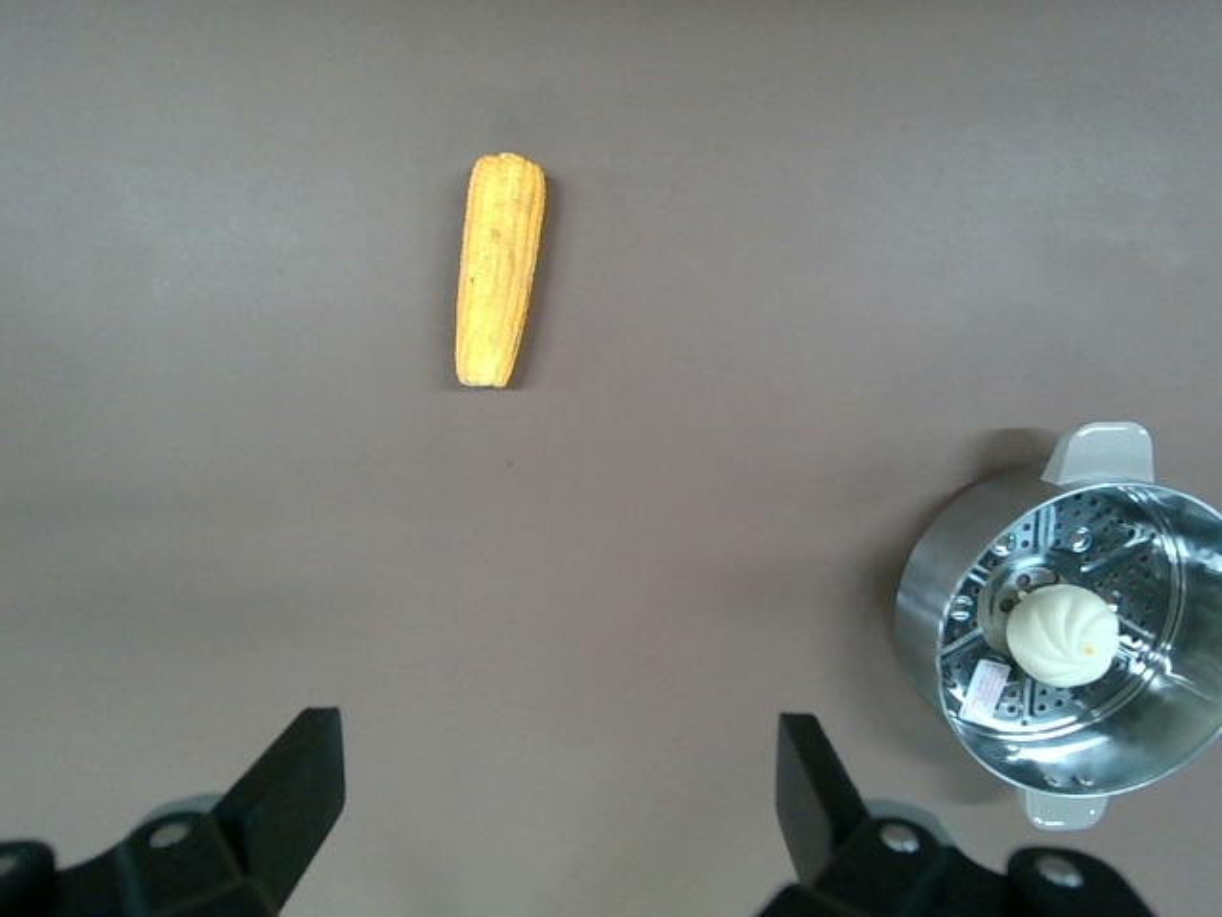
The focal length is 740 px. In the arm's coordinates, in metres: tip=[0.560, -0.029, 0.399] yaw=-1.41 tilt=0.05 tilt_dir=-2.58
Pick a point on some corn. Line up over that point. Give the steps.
Corn: pixel (506, 191)
Going straight down, the gripper lands at: (586, 455)
Offset right in the picture: about -0.048 m
Offset up in the picture: about 0.182 m
Picture right, in the arm's axes = (cos(yaw), sin(yaw)) = (cos(-1.41), sin(-1.41)) = (0.160, -0.987)
Picture up, in the arm's axes = (-sin(yaw), cos(yaw)) = (0.987, 0.160)
Move = offset right * picture right + offset up * picture up = -0.048 * (0.160, -0.987) + 0.182 * (0.987, 0.160) = (0.172, 0.076) m
Goal = tip + move = (0.560, -0.029) + (0.172, 0.076) = (0.732, 0.047) m
Distance to move = sqrt(0.172^2 + 0.076^2) = 0.188 m
Lined up already (within 0.02 m)? 0.188 >= 0.02, so no
